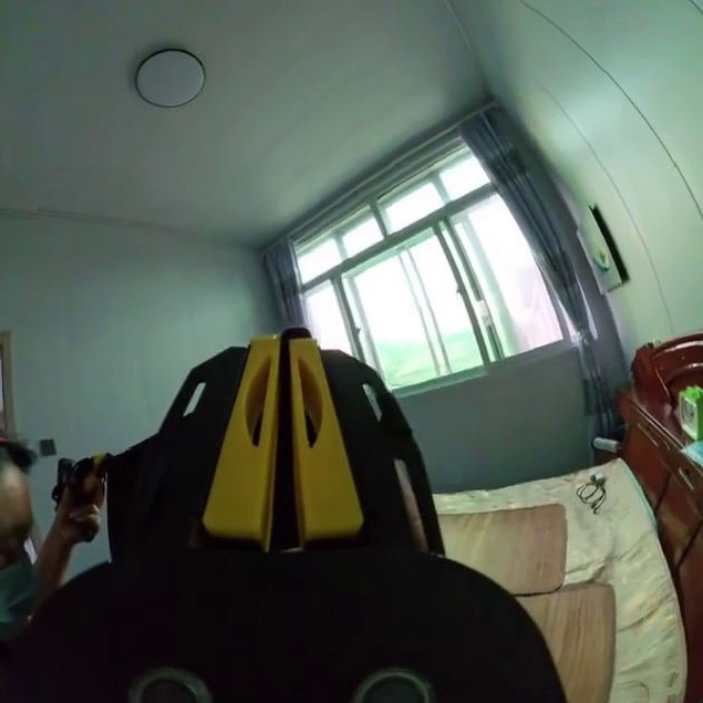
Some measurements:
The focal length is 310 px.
Question: Checking: how far is the surface at (126, 106) from my camera right now? Roughly is fine.
Answer: ~5 feet

Question: Estimate how far the surface at (293, 281) lies from the surface at (126, 106) in the physical scene. Roughly is fine.
Answer: ~9 feet

Question: what is distance of the surface at (316, 130) to the camera
Roughly is fine.
Answer: ~8 feet

Question: Quick one: depth of the surface at (396, 105)? Roughly is fine.
Answer: ~8 feet

Question: How much is the distance from the surface at (316, 130) to the surface at (290, 290)? Roughly is fine.
Answer: ~7 feet

Question: which of the surface at (290, 290) and the surface at (499, 152) does the camera see from farther away
Answer: The surface at (290, 290)

Question: How much distance separates the camera from the surface at (73, 369)? Roughly is fine.
Answer: ~7 feet

Question: From the surface at (499, 152), how far is the surface at (396, 105)? Roughly is fine.
Answer: ~3 feet

